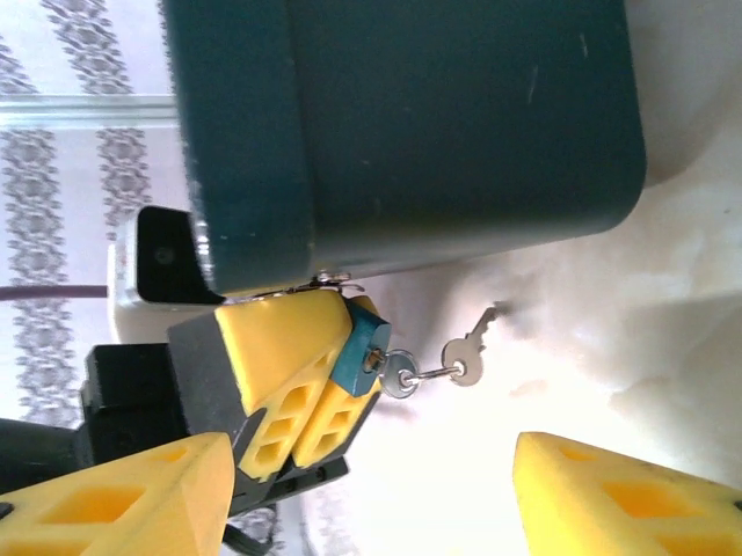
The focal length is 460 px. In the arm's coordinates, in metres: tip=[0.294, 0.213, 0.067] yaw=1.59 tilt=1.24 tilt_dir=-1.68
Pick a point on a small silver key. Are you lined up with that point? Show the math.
Small silver key: at (471, 348)
Where the gripper would land, going straight down: (596, 400)
Error right in the picture ≈ -0.027 m
Error up in the picture ≈ 0.006 m
Picture right, in the arm's axes = (cos(yaw), sin(yaw)) = (cos(1.59), sin(1.59)) = (-0.019, 1.000)
Picture up, in the arm's axes = (-sin(yaw), cos(yaw)) = (-1.000, -0.019)
Move = error right × picture right + error up × picture up = -0.027 × (-0.019, 1.000) + 0.006 × (-1.000, -0.019) = (-0.005, -0.027) m
New position = tip + move = (0.294, 0.213) + (-0.005, -0.027) = (0.289, 0.186) m
Length of the move = √((-0.005)² + (-0.027)²) = 0.027 m
Lined up (within 0.02 m)? 0.027 ≥ 0.02, so no
